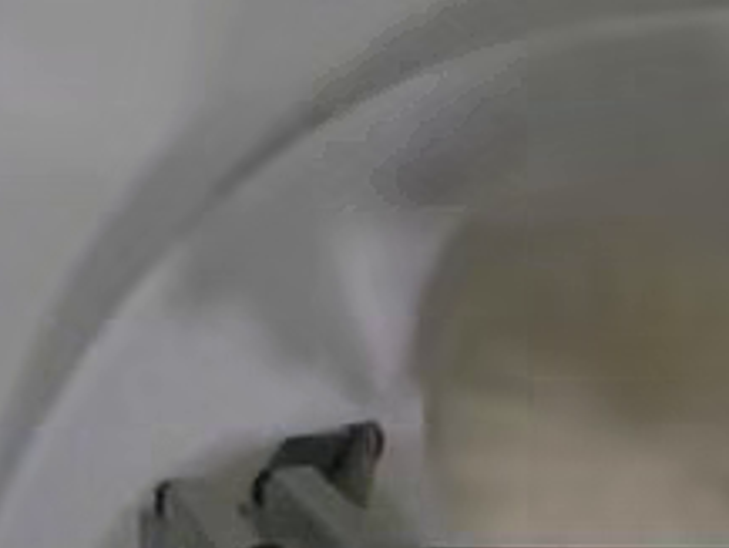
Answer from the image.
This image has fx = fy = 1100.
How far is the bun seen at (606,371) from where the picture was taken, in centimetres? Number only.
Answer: 22.8
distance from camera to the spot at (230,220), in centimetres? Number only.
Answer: 22.9
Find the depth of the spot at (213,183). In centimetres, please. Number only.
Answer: 25.2
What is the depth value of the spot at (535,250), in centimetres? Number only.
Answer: 23.1
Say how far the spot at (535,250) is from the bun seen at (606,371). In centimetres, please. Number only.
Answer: 2.9
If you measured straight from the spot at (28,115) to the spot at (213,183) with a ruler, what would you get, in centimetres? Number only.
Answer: 4.4
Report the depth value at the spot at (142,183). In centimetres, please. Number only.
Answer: 25.4
